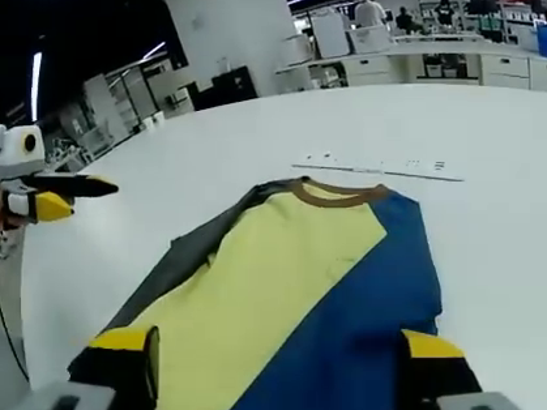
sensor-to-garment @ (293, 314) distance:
22.5 centimeters
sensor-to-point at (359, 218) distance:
30.8 centimeters
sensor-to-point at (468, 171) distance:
32.0 centimeters
